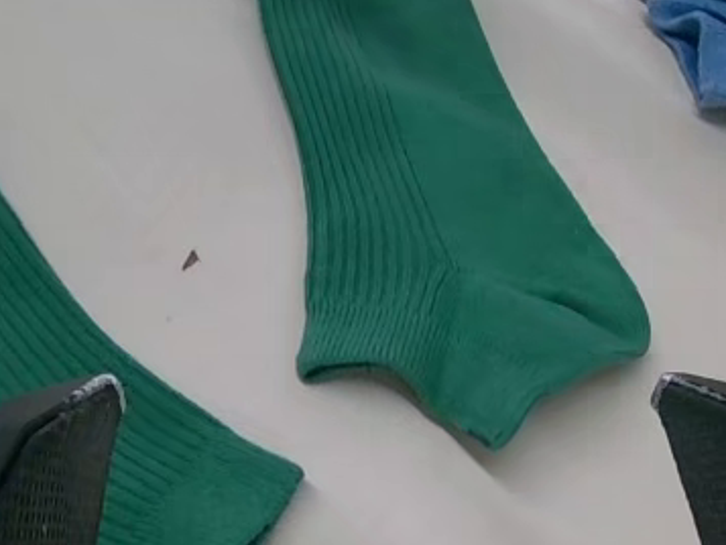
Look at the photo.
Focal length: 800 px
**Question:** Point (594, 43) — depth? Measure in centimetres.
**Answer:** It's about 29.8 centimetres away.

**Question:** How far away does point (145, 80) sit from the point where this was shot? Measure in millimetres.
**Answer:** Somewhere near 249 millimetres.

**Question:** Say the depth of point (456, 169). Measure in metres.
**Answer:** Maybe 0.245 metres.

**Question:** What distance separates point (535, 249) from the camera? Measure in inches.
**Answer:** It's 9.2 inches away.

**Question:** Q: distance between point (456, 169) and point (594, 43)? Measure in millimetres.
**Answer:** I get 94 millimetres.

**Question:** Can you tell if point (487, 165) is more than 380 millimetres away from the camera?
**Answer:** no

